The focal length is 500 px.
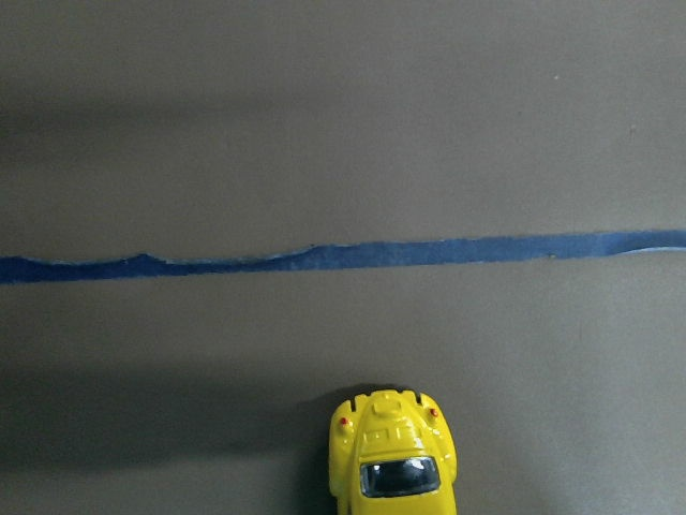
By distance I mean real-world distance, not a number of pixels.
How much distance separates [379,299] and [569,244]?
0.259 ft

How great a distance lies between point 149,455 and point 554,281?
6.82 inches

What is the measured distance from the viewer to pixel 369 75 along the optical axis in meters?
0.188

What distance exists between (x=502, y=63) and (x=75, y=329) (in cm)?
19.2

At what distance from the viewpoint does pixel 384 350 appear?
0.195m

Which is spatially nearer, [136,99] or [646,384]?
[136,99]

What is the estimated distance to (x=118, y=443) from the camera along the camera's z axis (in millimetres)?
191

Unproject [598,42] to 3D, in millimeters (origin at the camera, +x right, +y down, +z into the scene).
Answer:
(99, -83, 193)

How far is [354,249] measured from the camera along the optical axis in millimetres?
192

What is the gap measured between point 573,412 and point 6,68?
255mm

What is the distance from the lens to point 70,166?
0.183 meters

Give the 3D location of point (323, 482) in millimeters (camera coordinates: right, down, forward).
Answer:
(-8, 90, 198)

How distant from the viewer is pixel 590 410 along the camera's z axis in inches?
7.99

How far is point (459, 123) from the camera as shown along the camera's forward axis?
19.1 cm

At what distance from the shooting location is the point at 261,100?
0.609 feet

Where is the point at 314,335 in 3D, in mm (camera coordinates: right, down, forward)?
(-12, 31, 193)

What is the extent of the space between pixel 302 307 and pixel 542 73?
13.0cm

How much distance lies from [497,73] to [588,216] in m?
0.067

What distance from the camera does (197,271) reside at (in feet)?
0.619
